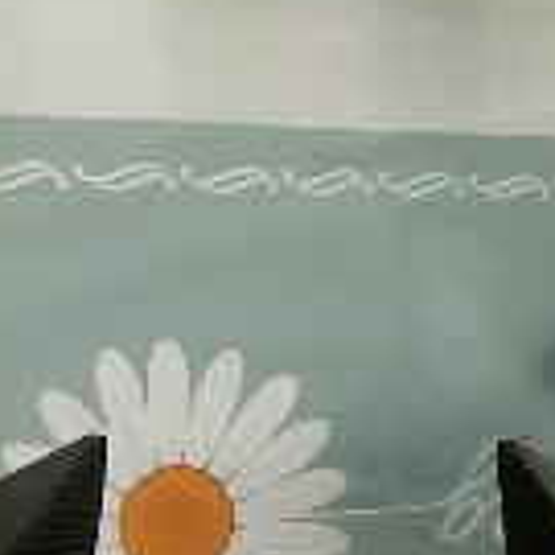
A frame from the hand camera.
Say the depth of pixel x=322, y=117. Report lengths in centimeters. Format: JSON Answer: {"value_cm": 34.5}
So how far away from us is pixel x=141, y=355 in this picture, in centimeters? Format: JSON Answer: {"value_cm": 32.3}
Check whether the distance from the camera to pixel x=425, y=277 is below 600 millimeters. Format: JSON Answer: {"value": true}
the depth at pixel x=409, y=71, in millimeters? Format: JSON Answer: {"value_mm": 354}
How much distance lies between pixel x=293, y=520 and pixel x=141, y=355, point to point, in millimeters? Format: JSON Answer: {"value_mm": 77}
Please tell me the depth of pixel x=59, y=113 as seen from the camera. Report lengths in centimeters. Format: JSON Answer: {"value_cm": 32.1}
